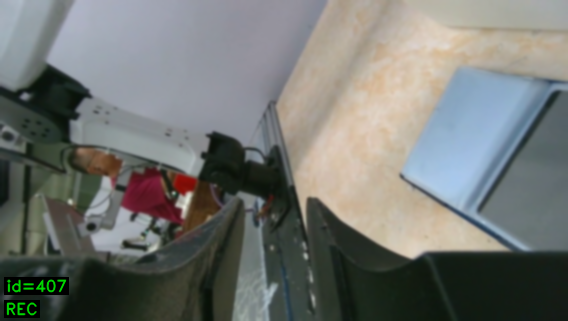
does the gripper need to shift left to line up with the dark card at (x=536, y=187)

No

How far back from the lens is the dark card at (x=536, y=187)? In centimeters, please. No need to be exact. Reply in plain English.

Relative to the camera, the dark card at (x=536, y=187) sits at a depth of 16 centimetres.

